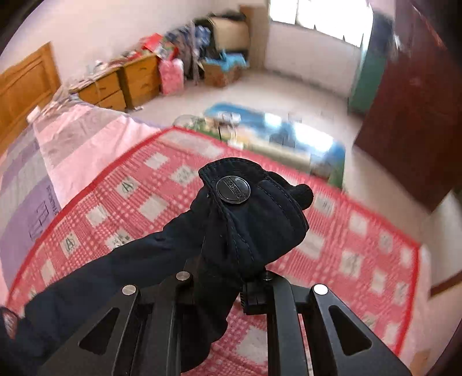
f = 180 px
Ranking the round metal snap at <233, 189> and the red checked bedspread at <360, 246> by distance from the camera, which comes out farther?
The red checked bedspread is farther.
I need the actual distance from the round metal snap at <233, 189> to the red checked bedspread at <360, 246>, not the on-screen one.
Best guess: 10.1 inches.
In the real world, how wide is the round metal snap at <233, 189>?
The round metal snap at <233, 189>: about 0.7 inches.
